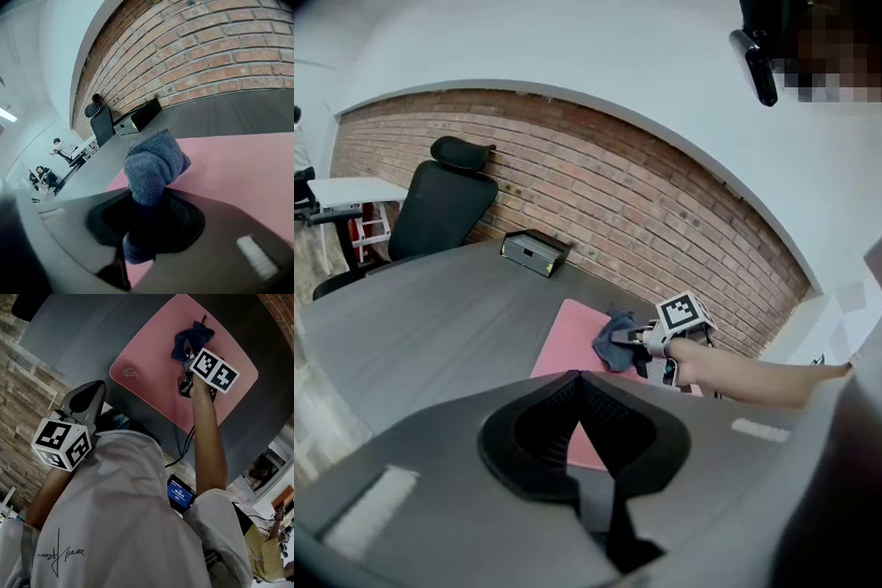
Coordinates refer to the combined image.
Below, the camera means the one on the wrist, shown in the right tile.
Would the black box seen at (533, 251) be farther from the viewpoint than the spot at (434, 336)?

yes

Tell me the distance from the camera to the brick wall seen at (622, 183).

66.4 centimetres

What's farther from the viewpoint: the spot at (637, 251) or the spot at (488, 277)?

the spot at (637, 251)

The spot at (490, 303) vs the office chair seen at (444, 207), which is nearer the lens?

the spot at (490, 303)

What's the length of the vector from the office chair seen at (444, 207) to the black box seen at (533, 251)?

52.4 centimetres

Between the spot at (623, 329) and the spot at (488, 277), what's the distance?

37.0 centimetres

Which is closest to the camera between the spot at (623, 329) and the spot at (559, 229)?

the spot at (623, 329)

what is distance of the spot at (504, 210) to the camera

74.4 centimetres

